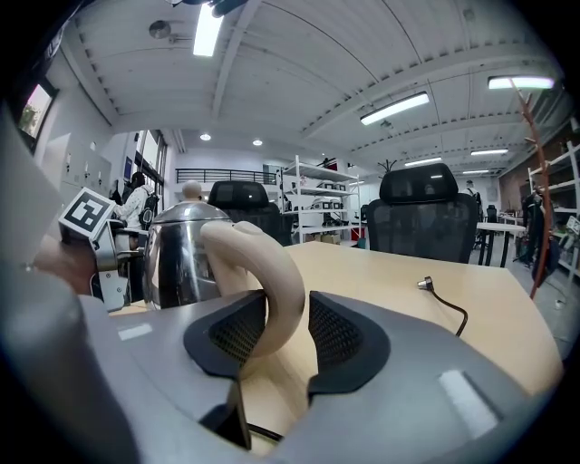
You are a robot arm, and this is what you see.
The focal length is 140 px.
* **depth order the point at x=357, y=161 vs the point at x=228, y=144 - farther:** point at x=228, y=144
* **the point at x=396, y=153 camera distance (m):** 2.37
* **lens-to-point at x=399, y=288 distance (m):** 0.19
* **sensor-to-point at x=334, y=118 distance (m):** 1.39
